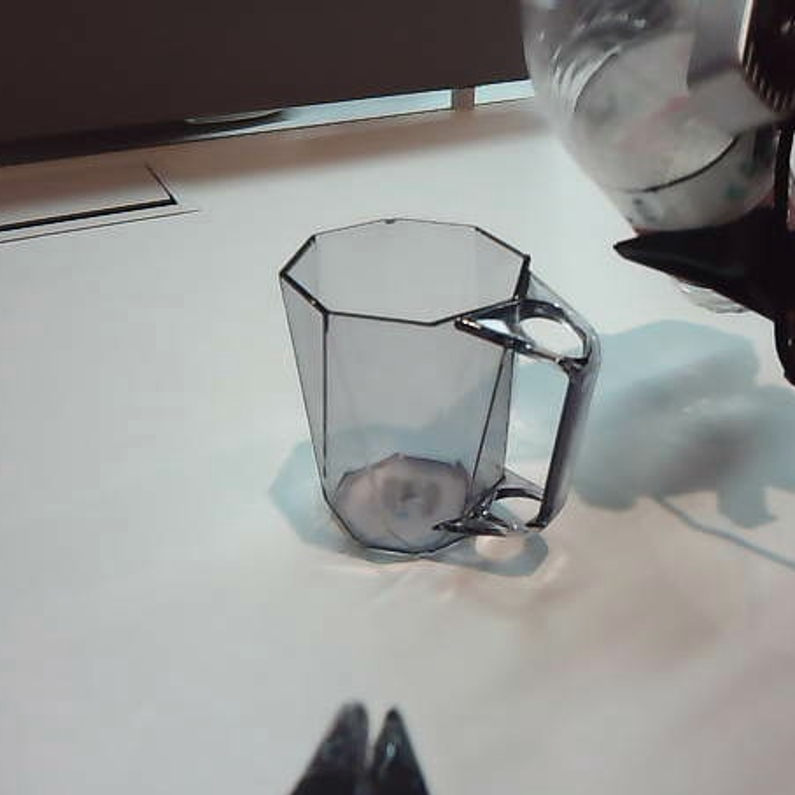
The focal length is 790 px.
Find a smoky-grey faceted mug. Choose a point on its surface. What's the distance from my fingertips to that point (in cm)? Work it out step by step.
Where the fingertips would meet: pixel (373, 741), depth ≈ 9.5 cm
Smoky-grey faceted mug: pixel (407, 393), depth ≈ 25.0 cm
Forward = object depth - fingertip depth = 25.0 - 9.5 = 15.5 cm
Right of the fingertips ≈ -0.5 cm
Down from the fingertips ≈ -4.7 cm
Straight-line distance = √(forward² + right² + down²) = √(15.5² + (-0.5)² + (-4.7)²) = 16.2 cm
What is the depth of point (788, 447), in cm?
35.3
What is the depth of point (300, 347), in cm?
25.7
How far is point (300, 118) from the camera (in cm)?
73.5
